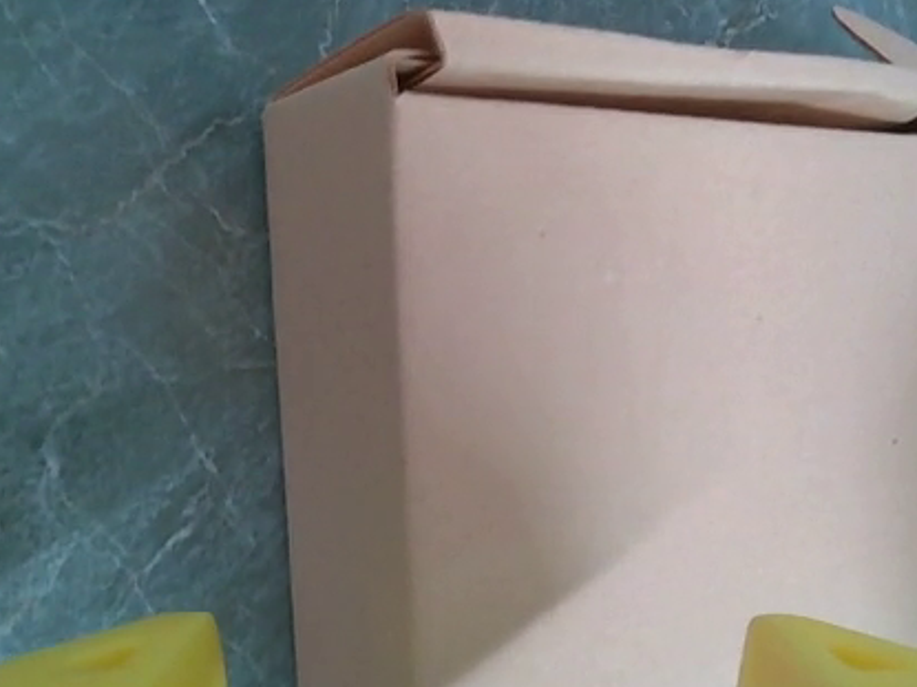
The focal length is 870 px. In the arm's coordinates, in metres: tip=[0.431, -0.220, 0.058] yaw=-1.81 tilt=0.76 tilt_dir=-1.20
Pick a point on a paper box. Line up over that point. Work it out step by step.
Paper box: at (644, 316)
Where the gripper would land: (453, 638)
Gap right in the image ≈ 0.027 m
Gap up in the image ≈ 0.035 m
Image right, in the arm's axes = (cos(yaw), sin(yaw)) = (cos(-1.81), sin(-1.81)) = (-0.237, -0.972)
Image up, in the arm's axes = (-sin(yaw), cos(yaw)) = (0.972, -0.237)
Move = gap right × image right + gap up × image up = 0.027 × (-0.237, -0.972) + 0.035 × (0.972, -0.237) = (0.028, -0.035) m
New position = tip + move = (0.431, -0.220) + (0.028, -0.035) = (0.459, -0.255) m
Length of the move = √(0.028² + (-0.035)²) = 0.045 m
Lined up before the move (within 0.02 m)? 0.045 ≥ 0.02, so no
